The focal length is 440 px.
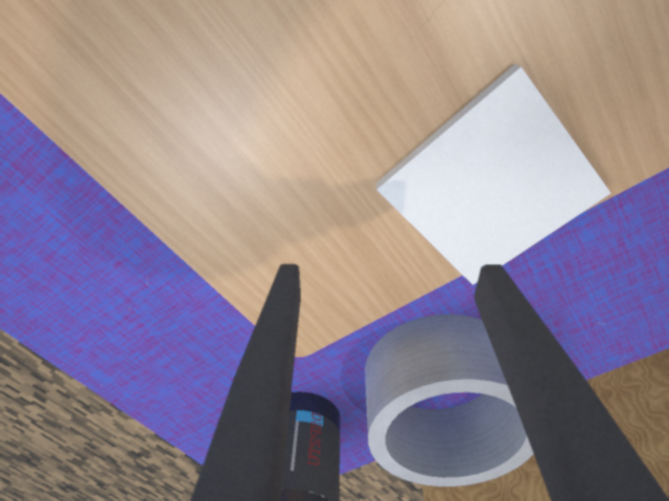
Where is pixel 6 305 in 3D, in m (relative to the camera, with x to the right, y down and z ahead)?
(-0.192, 0.032, 0.256)

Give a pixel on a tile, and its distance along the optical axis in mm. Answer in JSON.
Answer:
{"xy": [493, 177], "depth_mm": 196}

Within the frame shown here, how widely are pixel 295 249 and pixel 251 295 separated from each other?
40mm

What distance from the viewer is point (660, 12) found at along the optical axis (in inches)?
6.54

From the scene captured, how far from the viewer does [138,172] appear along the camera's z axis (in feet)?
0.68

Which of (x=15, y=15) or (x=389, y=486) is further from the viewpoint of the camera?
(x=389, y=486)

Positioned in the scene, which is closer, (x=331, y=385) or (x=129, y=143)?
(x=129, y=143)

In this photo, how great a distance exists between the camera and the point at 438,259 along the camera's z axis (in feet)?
0.75

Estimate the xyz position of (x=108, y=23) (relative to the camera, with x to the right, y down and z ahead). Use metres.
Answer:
(-0.089, -0.090, 0.172)

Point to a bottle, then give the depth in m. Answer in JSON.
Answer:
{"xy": [312, 450], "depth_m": 0.258}

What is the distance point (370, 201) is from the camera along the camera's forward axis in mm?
212

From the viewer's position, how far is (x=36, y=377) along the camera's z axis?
1315mm

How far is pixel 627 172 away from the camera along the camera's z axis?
20.1cm

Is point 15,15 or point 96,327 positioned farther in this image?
point 96,327

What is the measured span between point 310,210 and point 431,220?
0.191 feet

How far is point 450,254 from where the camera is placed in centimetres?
21.9

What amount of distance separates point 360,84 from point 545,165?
8.9 cm

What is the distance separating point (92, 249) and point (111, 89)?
90 millimetres

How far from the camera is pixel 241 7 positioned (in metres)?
0.17
